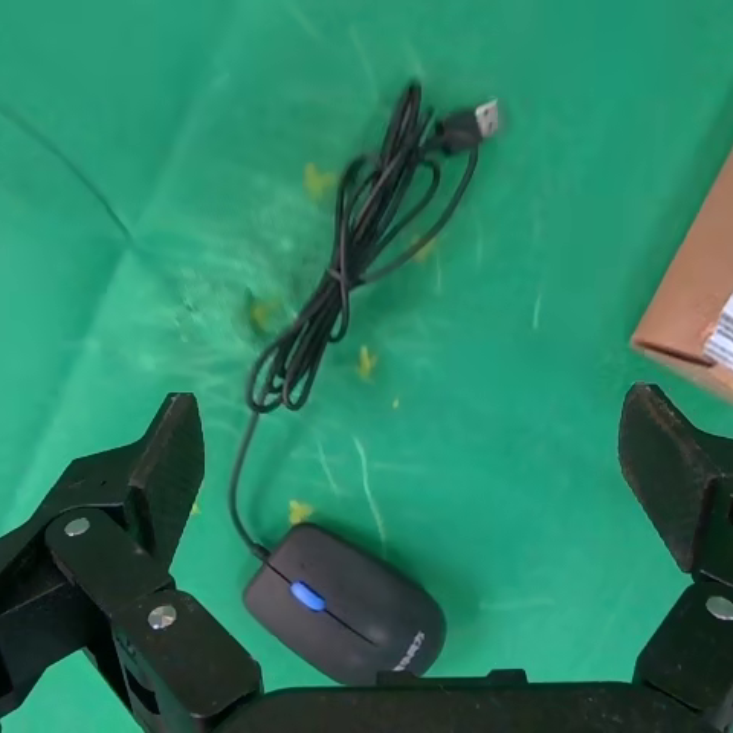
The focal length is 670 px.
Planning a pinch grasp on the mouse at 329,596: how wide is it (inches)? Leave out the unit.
2.1

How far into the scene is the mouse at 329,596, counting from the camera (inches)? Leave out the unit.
11.0

